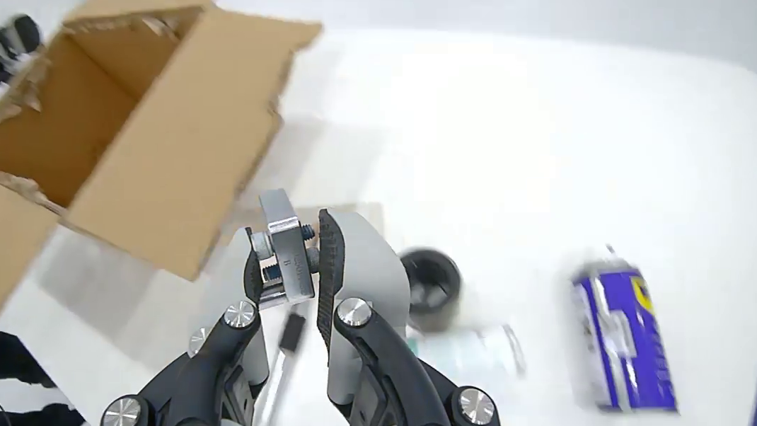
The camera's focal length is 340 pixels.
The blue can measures 4.1 cm across.
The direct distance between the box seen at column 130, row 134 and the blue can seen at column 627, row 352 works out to 38.4 cm.
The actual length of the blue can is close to 9.4 cm.
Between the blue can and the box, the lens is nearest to the blue can.
